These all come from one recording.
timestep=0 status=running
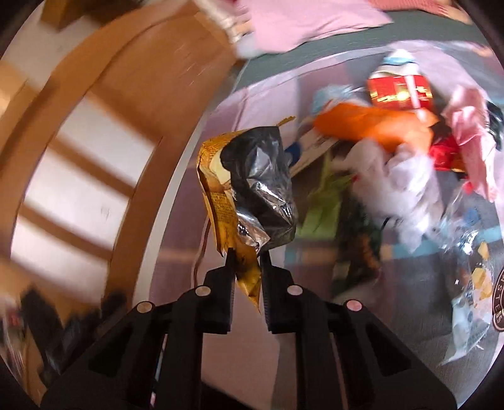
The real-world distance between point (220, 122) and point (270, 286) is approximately 44 centimetres.
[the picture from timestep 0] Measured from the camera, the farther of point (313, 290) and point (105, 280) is point (105, 280).
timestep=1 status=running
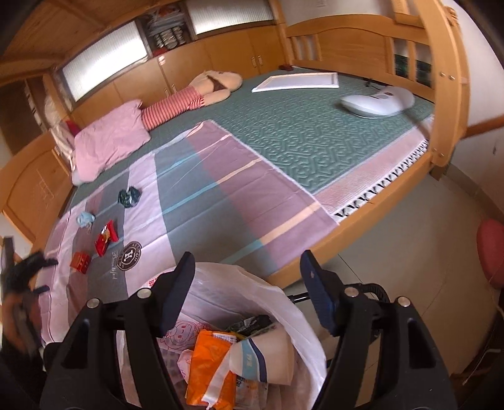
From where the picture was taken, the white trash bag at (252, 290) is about 18 centimetres away.
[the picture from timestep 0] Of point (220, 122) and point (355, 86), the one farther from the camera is point (220, 122).
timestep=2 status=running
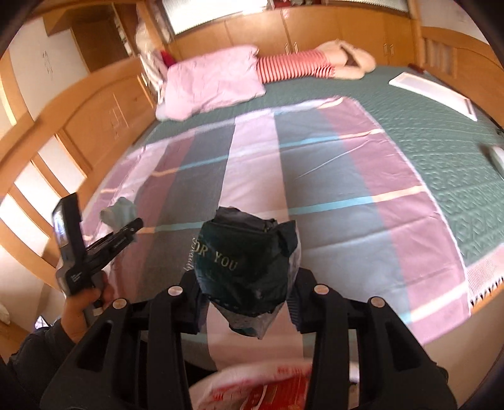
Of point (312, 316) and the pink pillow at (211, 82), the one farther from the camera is the pink pillow at (211, 82).
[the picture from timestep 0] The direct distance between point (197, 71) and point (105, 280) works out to 64 centimetres.
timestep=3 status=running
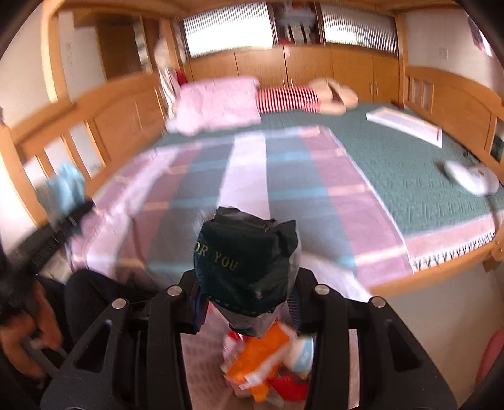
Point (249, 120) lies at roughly 98 centimetres from the camera.
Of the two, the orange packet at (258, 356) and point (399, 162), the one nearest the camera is the orange packet at (258, 356).
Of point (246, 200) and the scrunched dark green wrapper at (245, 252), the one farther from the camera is point (246, 200).
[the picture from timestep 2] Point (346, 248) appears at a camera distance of 25 centimetres.
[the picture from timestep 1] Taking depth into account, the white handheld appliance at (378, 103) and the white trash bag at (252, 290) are 69 centimetres apart.
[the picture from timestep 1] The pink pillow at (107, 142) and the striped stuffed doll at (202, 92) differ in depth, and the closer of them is the pink pillow.
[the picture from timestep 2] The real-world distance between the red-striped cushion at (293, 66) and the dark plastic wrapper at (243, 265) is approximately 105 centimetres.
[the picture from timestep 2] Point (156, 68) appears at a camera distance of 87 centimetres.
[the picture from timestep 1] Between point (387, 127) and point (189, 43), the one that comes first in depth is point (387, 127).
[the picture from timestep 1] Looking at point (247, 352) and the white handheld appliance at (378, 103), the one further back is the white handheld appliance at (378, 103).
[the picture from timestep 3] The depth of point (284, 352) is 23 centimetres.
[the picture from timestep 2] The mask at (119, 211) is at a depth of 28 centimetres.
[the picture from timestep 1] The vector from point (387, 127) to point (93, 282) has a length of 94 centimetres.
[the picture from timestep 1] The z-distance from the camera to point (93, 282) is 34 centimetres.
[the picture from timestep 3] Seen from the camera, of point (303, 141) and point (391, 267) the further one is point (303, 141).
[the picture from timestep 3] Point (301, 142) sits 72 centimetres from the camera.
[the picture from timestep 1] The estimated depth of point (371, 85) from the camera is 75 centimetres.
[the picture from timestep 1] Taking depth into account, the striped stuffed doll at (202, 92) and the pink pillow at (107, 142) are 64 centimetres apart.
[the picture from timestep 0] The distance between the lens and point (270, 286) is 8 centimetres.
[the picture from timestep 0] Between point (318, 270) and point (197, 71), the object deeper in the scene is point (197, 71).
